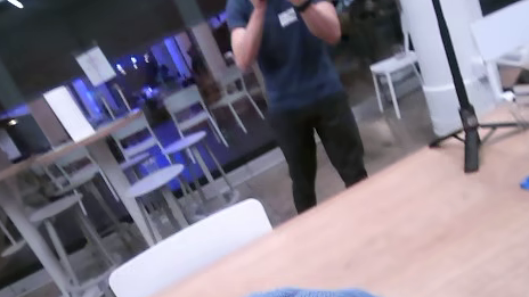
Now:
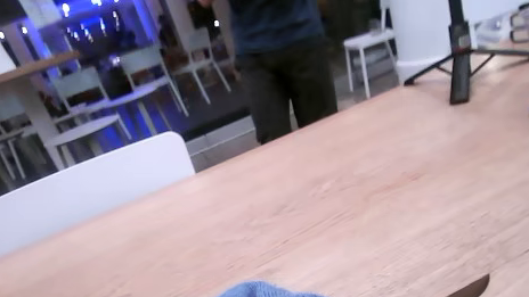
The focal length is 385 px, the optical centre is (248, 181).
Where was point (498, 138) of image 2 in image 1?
[497, 207]
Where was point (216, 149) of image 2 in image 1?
[257, 177]
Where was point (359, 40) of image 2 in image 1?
[385, 65]
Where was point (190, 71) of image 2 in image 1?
[226, 104]
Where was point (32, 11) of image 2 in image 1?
[90, 71]
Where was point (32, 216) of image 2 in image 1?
[160, 270]
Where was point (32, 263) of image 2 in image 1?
out of view
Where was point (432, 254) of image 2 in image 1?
out of view
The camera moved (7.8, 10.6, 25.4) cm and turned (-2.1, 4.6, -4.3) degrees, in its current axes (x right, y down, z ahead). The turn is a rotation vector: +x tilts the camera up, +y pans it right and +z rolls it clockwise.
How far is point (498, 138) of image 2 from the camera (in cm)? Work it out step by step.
Same point in image 1: (497, 207)
Lens distortion: small
With the camera's turn undone = (497, 207) rotated by (2.1, -4.6, 4.3) degrees = (453, 209)
Parallax in y = 209 - 138 = 71 px
Pixels from centre = 209 - 181 = 28 px
Depth = (focal length × move down - pixels from centre × move ahead) / parallax = (385 × 10.6 - 28 × 25.4) / 71 = (4081 - 711.2) / 71 = 3369.8 / 71 = 47.5 cm
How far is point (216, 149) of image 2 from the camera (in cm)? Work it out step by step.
Same point in image 1: (257, 177)
Lens distortion: small
With the camera's turn undone = (257, 177) rotated by (2.1, -4.6, 4.3) degrees = (227, 162)
Parallax in y = 162 - 149 = 13 px
Pixels from centre = 162 - 181 = -19 px
Depth = (focal length × move down - pixels from centre × move ahead) / parallax = (385 × 10.6 - (-19) × 25.4) / 13 = (4081 - (-482.6)) / 13 = 4563.6 / 13 = 351.0 cm
